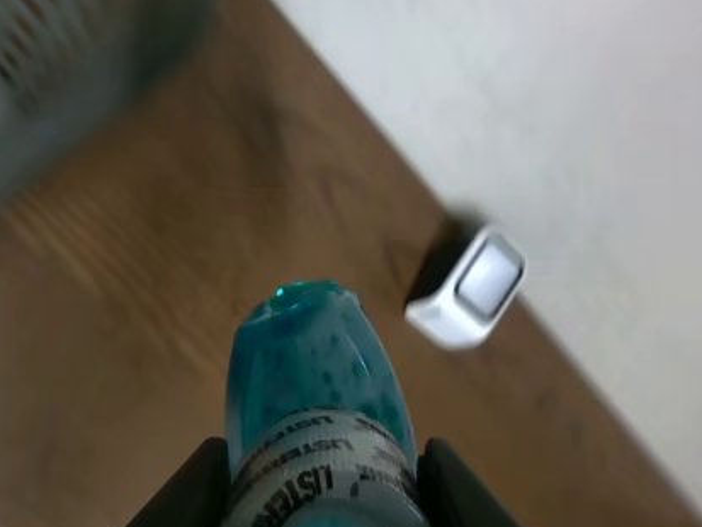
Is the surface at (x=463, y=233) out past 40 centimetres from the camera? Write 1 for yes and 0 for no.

1

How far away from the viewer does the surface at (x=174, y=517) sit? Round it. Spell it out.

seven centimetres

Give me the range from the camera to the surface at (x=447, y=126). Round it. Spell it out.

sixty-one centimetres

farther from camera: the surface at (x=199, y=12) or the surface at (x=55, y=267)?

the surface at (x=199, y=12)

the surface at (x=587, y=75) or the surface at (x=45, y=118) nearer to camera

the surface at (x=45, y=118)

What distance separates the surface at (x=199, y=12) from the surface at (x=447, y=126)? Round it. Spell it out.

twenty-eight centimetres

